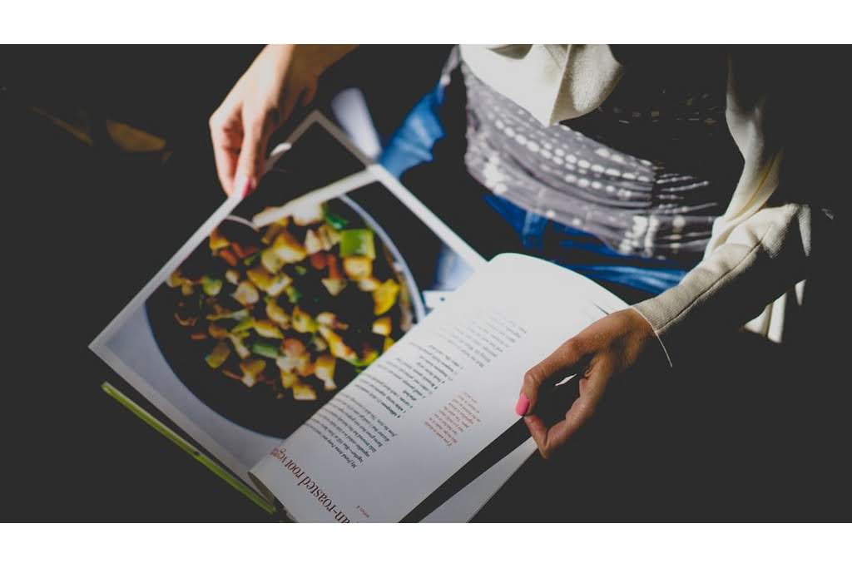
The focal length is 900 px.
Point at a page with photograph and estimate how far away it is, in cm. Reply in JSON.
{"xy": [285, 297], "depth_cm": 80.5}
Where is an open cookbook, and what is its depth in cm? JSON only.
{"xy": [346, 343], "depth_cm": 79.8}
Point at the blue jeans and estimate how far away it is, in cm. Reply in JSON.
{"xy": [527, 221], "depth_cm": 84.1}
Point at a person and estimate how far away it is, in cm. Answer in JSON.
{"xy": [601, 185], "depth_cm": 80.1}
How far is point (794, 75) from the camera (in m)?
0.659
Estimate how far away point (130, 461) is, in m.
0.808
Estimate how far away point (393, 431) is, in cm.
73.7
